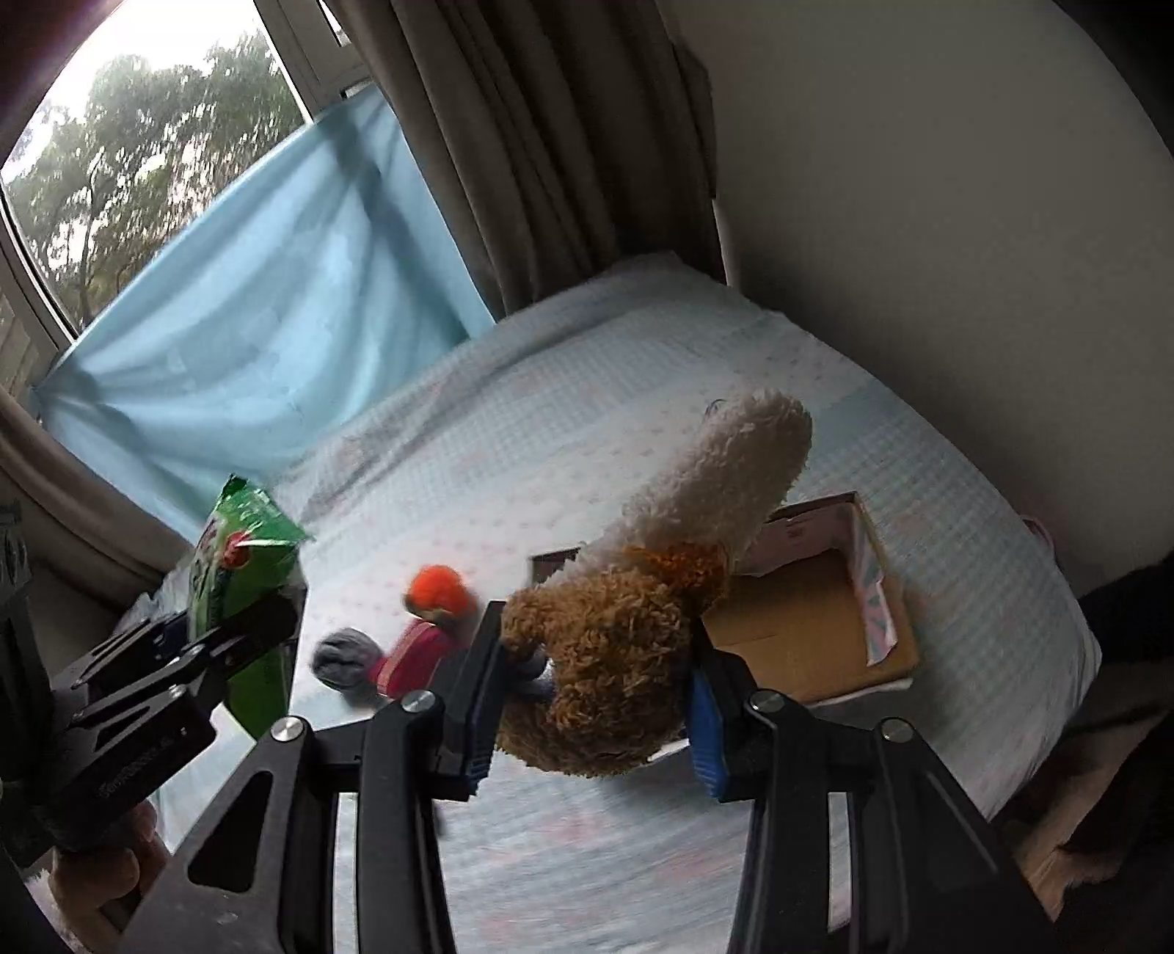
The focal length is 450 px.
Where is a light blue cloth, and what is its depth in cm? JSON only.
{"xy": [320, 282], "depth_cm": 77.3}
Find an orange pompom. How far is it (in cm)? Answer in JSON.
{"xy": [438, 597], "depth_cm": 47.7}
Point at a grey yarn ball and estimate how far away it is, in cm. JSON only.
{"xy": [344, 657], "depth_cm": 45.7}
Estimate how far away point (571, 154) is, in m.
0.674
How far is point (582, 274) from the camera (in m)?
0.856
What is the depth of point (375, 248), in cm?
78.6
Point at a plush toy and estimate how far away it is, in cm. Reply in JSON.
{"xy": [613, 614], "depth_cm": 9.6}
